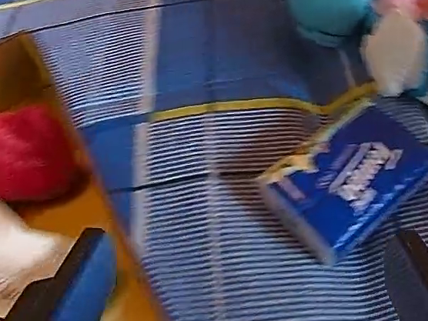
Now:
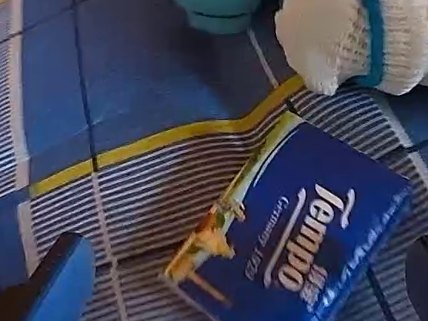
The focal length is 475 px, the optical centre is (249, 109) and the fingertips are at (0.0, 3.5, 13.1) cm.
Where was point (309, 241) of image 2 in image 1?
[366, 172]
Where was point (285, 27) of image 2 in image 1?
[370, 46]
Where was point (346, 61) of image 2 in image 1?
[408, 73]
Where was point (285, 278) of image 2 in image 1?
[343, 193]
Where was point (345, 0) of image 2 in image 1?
[416, 34]
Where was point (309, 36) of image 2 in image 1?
[386, 54]
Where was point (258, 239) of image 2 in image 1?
[329, 166]
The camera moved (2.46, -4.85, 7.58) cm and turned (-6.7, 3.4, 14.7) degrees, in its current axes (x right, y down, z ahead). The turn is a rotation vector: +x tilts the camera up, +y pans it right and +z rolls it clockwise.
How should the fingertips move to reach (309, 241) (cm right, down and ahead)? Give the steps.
Same point in image 1: (366, 172)
Lens distortion: small
Without the rotation = (366, 172) rotated by (6.7, -3.4, -14.7) degrees = (341, 89)
Parallax in y = 89 - 241 = -152 px
Pixels from centre = 89 - 109 = -20 px
Depth = (focal length * move down - pixels from centre * move ahead) / parallax = (475 * (-4.85) - (-20) * 7.58) / (-152) = (-2303.75 - (-151.6)) / (-152) = -2152.15 / (-152) = 14.2 cm
Right of the camera = (x - centre x) * depth / focal length = (309 - 249) * 14.2 / 475 = 1.8 cm
Down from the camera = (y - centre y) * depth / focal length = (241 - 109) * 14.2 / 475 = 3.9 cm
Offset = (right, down, depth) - fingertips = (1.8, 3.9, 14.2) - (0.0, 3.5, 13.1) = (1.8, 0.4, 1.1) cm
Between the fingers? maybe
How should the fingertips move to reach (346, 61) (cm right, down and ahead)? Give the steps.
Same point in image 1: (408, 73)
Lens distortion: small
Without the rotation = (408, 73) rotated by (6.7, -3.4, -14.7) degrees = (359, -18)
Parallax in y = -18 - 61 = -79 px
Pixels from centre = -18 - 109 = -127 px
Depth = (focal length * move down - pixels from centre * move ahead) / parallax = (475 * (-4.85) - (-127) * 7.58) / (-79) = (-2303.75 - (-962.66)) / (-79) = -1341.09 / (-79) = 17.0 cm
Right of the camera = (x - centre x) * depth / focal length = (346 - 249) * 17.0 / 475 = 3.5 cm
Down from the camera = (y - centre y) * depth / focal length = (61 - 109) * 17.0 / 475 = -1.7 cm
Offset = (right, down, depth) - fingertips = (3.5, -1.7, 17.0) - (0.0, 3.5, 13.1) = (3.5, -5.2, 3.9) cm
Between the fingers? no
